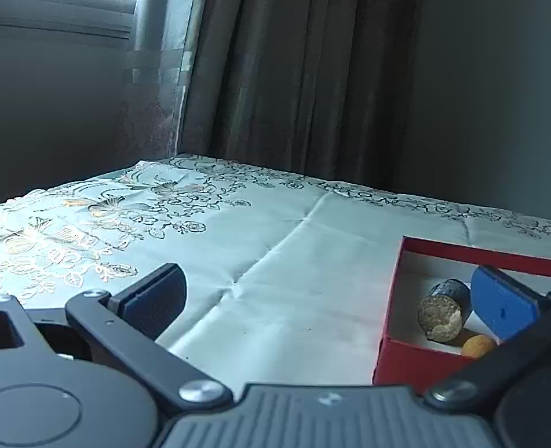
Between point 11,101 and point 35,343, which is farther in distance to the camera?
point 11,101

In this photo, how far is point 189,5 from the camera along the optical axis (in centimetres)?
71.8

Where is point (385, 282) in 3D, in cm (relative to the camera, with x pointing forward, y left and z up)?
(36.6, -9.4, -5.2)

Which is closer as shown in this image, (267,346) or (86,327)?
(86,327)

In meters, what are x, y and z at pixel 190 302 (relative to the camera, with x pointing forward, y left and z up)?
(0.301, 0.061, -0.056)

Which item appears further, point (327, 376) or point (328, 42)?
point (328, 42)

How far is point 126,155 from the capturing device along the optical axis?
820 millimetres

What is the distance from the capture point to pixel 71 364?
7.0cm

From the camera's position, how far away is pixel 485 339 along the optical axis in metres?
0.237

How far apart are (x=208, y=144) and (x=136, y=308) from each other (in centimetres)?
74.7

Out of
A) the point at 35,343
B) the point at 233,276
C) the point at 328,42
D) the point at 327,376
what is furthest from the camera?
the point at 328,42

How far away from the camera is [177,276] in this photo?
13.3 cm

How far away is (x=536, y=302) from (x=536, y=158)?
1234 millimetres

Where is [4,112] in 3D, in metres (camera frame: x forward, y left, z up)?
(0.690, 0.525, 0.188)

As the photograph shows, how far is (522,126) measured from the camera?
43.35 inches

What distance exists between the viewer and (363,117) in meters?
1.243

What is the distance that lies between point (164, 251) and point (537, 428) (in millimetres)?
351

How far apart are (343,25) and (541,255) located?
76.1cm

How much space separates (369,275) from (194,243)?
16.1 cm

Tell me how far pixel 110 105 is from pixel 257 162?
1.117 feet

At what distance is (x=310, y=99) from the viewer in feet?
3.223

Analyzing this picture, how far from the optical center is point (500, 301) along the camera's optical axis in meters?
0.112

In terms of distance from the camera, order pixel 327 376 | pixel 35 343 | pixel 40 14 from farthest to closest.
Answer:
pixel 40 14 > pixel 327 376 > pixel 35 343
